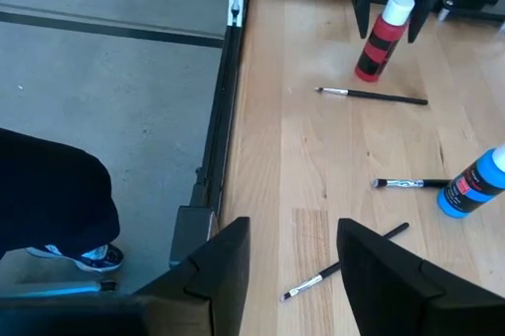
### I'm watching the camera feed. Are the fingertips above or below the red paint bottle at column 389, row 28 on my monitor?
below

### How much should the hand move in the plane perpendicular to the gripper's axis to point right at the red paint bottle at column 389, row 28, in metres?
right 0.12, then up 0.08

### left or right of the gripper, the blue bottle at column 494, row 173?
right

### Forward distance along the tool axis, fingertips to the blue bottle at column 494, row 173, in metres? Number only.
0.15

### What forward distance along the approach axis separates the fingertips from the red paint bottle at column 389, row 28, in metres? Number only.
0.29

